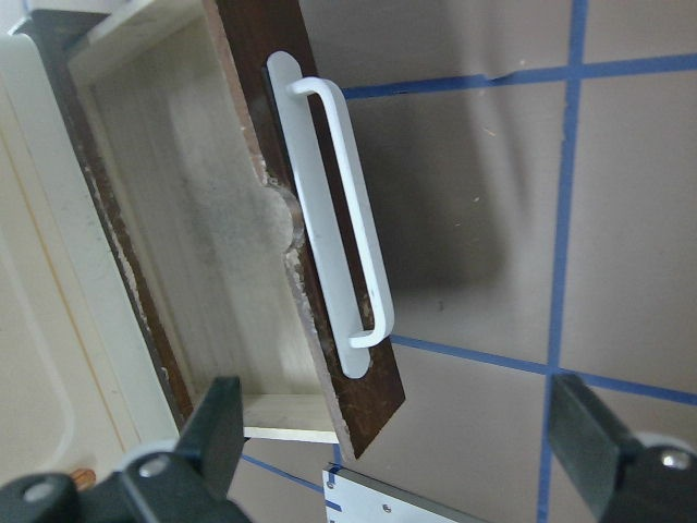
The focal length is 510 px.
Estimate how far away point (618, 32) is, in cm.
32.9
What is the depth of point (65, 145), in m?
0.337
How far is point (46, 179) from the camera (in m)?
0.325
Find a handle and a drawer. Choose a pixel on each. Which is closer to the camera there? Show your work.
Handle: pixel (291, 87), depth ≈ 28.7 cm
Drawer: pixel (163, 92), depth ≈ 37.7 cm
Depths: 28.7 < 37.7
Answer: handle
